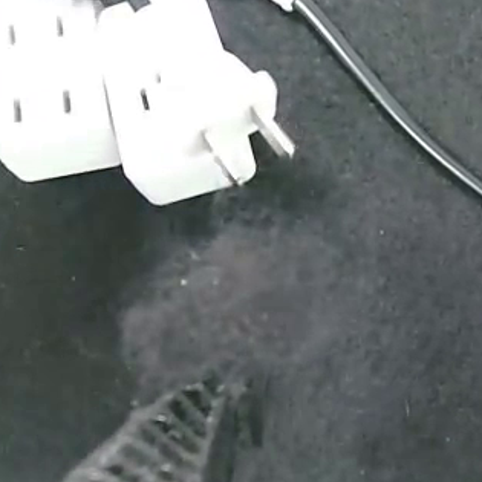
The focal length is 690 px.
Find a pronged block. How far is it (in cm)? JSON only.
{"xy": [187, 95], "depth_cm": 16.4}
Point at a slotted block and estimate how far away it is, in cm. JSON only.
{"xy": [34, 91], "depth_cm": 16.8}
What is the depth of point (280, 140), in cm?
16.0
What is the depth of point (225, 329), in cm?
17.5
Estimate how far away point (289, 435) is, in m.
0.17
